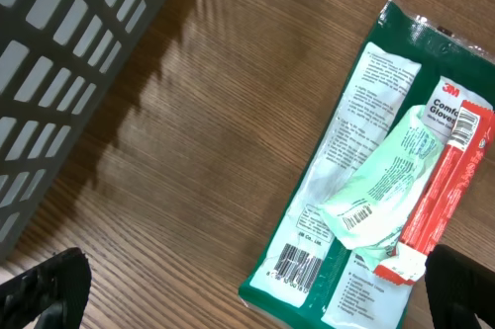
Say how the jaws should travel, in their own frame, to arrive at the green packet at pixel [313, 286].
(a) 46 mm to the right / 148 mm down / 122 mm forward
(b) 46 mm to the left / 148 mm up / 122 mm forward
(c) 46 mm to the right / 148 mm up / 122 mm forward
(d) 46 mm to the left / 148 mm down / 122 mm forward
(a)
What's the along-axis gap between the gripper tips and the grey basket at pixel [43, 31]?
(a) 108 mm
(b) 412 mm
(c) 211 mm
(a)
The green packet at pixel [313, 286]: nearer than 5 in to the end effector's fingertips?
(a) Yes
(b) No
(b)
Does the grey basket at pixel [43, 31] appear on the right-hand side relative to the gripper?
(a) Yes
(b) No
(b)
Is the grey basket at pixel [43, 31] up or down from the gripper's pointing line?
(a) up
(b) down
(a)
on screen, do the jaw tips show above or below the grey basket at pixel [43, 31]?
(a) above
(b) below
(b)
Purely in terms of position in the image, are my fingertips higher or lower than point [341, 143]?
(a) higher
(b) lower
(b)
